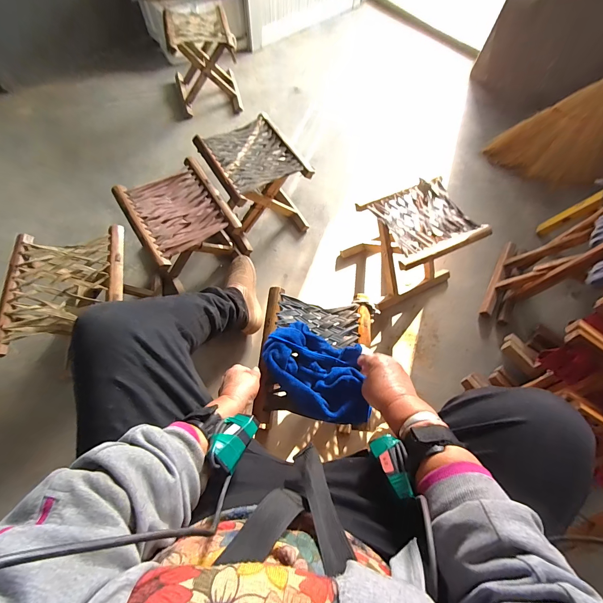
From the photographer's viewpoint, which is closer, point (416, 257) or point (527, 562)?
point (527, 562)

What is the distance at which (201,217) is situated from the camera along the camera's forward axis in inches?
30.09

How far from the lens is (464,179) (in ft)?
3.797

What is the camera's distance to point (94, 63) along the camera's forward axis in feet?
4.207

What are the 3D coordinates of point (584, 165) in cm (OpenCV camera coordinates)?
(105.1, -50.7, 110.7)

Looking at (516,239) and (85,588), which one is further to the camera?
(516,239)

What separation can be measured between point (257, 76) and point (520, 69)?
114.2cm

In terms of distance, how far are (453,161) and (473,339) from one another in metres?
0.781

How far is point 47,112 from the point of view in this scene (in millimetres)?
1140

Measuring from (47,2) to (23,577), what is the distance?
1.825m

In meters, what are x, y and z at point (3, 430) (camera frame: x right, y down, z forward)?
(-0.706, 0.306, 0.733)

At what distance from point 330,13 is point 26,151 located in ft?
5.154

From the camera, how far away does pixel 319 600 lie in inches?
7.15

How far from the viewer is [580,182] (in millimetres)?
1128

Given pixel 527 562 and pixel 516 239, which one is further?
pixel 516 239

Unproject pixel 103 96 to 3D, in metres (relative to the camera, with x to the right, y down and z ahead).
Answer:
(-0.759, -0.786, 1.161)

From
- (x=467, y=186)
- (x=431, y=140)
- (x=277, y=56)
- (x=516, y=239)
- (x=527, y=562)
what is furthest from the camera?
(x=277, y=56)

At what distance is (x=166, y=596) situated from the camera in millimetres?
182

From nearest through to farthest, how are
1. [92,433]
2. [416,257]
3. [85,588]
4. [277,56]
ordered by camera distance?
1. [85,588]
2. [92,433]
3. [416,257]
4. [277,56]

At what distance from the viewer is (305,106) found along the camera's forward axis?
1326 millimetres

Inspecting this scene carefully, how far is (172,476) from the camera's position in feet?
0.982

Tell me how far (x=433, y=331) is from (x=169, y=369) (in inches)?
29.12

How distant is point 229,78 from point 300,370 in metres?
1.353
